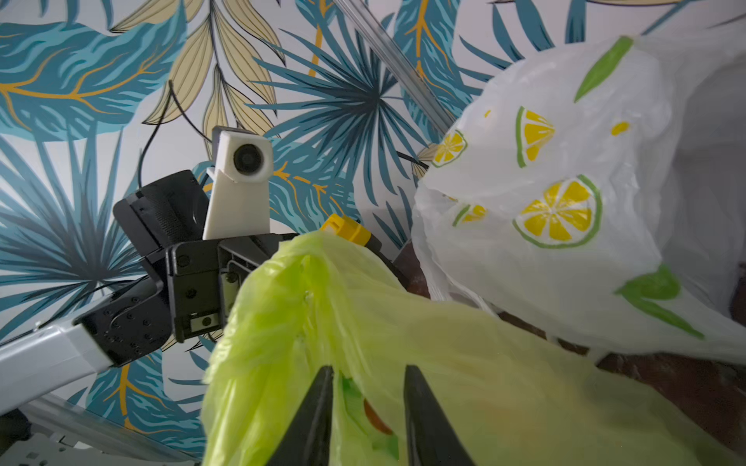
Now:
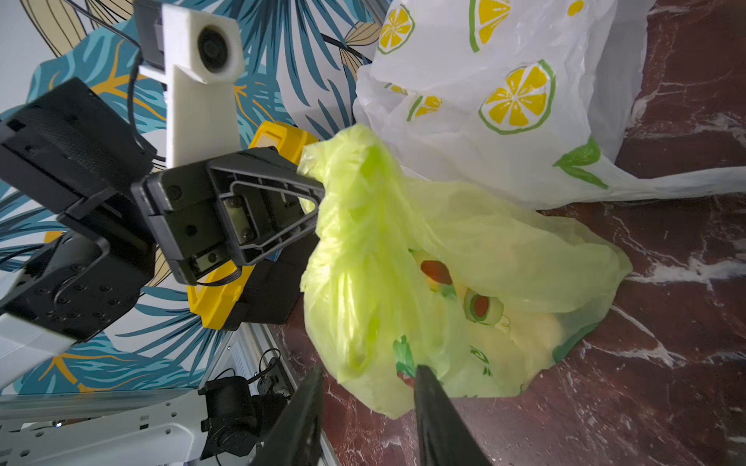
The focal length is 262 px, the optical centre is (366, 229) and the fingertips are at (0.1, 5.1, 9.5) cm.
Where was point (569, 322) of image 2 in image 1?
out of view
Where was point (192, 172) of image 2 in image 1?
[208, 246]
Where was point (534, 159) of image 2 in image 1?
[588, 282]
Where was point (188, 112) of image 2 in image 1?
[223, 201]
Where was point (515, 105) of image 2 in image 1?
[554, 218]
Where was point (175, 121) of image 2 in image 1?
[212, 207]
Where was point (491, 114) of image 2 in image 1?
[527, 225]
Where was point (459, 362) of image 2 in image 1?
out of view
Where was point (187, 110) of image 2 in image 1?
[222, 199]
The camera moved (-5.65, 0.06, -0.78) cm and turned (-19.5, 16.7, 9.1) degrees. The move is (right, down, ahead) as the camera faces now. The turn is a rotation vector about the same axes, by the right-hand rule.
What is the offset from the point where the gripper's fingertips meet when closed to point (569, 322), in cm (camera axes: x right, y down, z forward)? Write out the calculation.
Match in image 1: out of view, so can't triangulate
Estimated depth ≈ 21.3 cm
Right of the camera ≈ 16.5 cm
Down from the camera ≈ 7.1 cm
From the fingertips = (right, down, depth) - fingertips = (16.5, 7.1, 21.3) - (0.1, 5.1, 9.5) = (16.4, 2.0, 11.8) cm
Between the fingers? no
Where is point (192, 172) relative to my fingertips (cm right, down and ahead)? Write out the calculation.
Match in image 1: (208, 246)
Lens distortion: small
Corrected for the turn = (208, 246) rotated by (19.5, -16.7, -9.1) degrees = (70, 187)
Disparity in x = 70 - 192 = -122 px
Pixels from centre = 70 - 366 = -296 px
Depth = (focal length · move right - pixels from centre · move ahead) / disparity = (262 · (-5.65) - (-296) · (-0.78)) / (-122) = (-1480.3 - 230.88) / (-122) = -1711.18 / (-122) = 14.0 cm
Right of the camera ≈ -9.3 cm
Down from the camera ≈ -2.8 cm
From the fingertips = (right, down, depth) - fingertips = (-9.3, -2.8, 14.0) - (0.1, 5.1, 9.5) = (-9.4, -7.9, 4.5) cm
Between the fingers? no
